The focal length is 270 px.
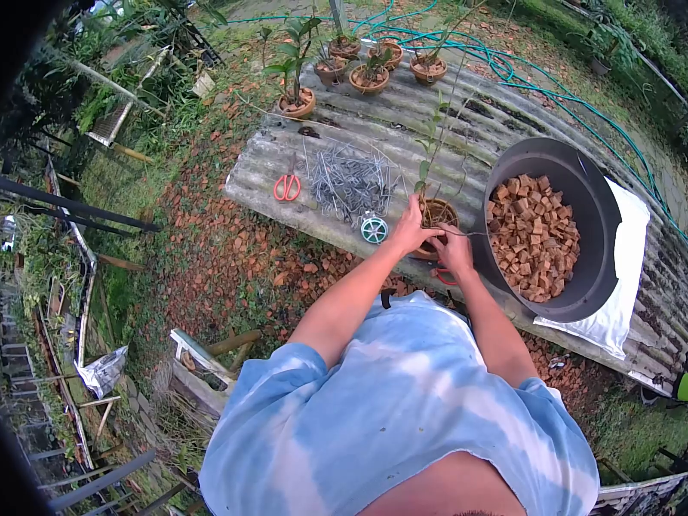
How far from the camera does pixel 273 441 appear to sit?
18.4 cm

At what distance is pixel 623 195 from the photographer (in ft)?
1.750

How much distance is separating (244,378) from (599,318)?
99.2cm

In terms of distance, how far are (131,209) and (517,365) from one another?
2.614m

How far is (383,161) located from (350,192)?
0.567 ft

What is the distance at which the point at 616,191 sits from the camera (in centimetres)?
54.2

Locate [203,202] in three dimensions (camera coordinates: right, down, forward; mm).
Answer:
(-998, -386, 1651)

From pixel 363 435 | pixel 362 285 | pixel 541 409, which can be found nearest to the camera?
pixel 363 435

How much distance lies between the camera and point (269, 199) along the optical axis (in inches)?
37.07

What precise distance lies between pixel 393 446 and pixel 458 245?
0.482m

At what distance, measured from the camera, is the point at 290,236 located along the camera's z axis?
1541 millimetres

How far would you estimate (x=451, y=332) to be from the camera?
0.391 meters

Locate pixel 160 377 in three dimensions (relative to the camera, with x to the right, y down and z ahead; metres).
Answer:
(-0.818, 0.504, 0.861)

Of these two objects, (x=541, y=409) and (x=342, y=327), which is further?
(x=342, y=327)

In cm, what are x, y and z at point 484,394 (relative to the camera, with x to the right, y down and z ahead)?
(14.3, 14.4, 22.1)

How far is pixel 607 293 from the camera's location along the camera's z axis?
422mm

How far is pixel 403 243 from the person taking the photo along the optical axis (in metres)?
0.547

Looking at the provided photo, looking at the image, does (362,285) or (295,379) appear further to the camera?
(362,285)

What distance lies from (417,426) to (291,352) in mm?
183

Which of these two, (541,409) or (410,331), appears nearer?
(541,409)

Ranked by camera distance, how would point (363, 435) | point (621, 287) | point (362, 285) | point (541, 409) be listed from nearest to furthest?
point (363, 435)
point (541, 409)
point (362, 285)
point (621, 287)

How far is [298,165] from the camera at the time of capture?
3.056 feet

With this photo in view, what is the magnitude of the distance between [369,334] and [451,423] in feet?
0.826
